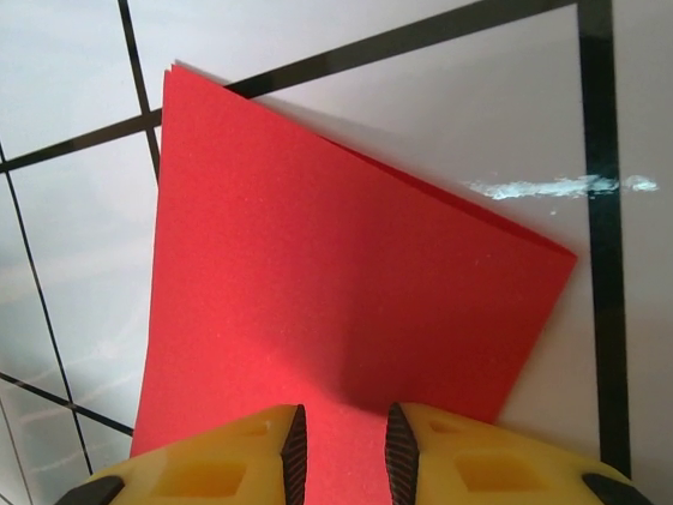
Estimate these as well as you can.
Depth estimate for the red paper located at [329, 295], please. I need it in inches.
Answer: 3.7 in
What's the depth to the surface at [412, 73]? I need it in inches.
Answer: 2.9 in
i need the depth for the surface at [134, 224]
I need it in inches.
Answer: 5.3 in
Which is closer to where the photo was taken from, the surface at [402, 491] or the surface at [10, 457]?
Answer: The surface at [402, 491]
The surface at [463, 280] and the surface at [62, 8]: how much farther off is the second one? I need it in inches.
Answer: 2.1 in
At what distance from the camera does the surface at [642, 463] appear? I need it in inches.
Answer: 2.7 in
